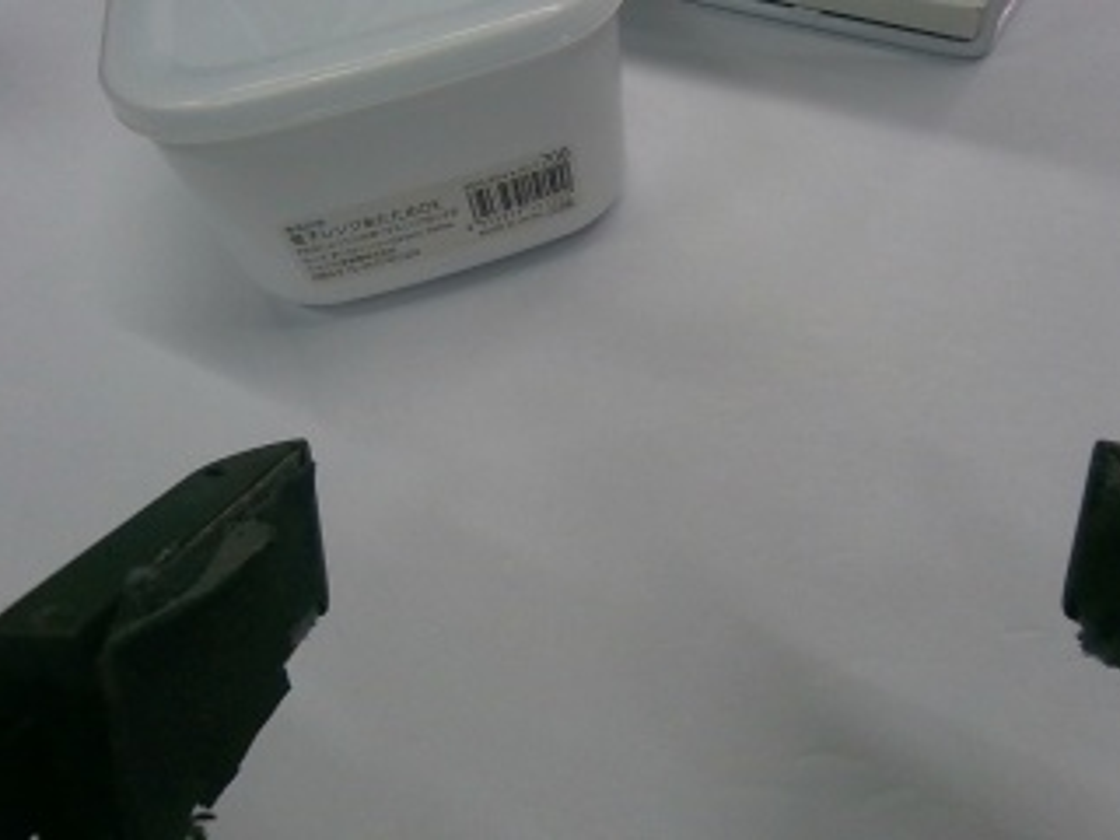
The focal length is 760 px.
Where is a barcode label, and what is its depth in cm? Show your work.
Location: (425, 218)
Edge pixels: (297, 258), (574, 181)
Size in pixels = sqrt((574 - 297)^2 + (258 - 181)^2) = 288 px
Physical size ≈ 6.7 cm
Distance from the camera = focal length * physical size / size in pixels = 760 * 6.7 / 288 = 17.7 cm
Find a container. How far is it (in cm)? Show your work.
Location: (372, 120)
Edge pixels: (162, 152), (621, 152)
Size in pixels = 621 - 162 = 459 px
Physical size ≈ 9.9 cm
Distance from the camera = focal length * physical size / size in pixels = 760 * 9.9 / 459 = 16.4 cm
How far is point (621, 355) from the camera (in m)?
0.18
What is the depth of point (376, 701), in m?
0.14
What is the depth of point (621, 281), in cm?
19.8
